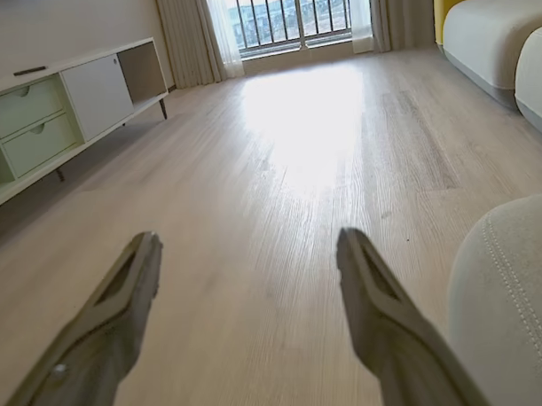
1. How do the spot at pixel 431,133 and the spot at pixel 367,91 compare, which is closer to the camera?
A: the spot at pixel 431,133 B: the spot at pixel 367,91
A
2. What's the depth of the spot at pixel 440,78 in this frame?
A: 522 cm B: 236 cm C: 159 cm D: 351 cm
B
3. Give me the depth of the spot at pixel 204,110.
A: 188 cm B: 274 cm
B
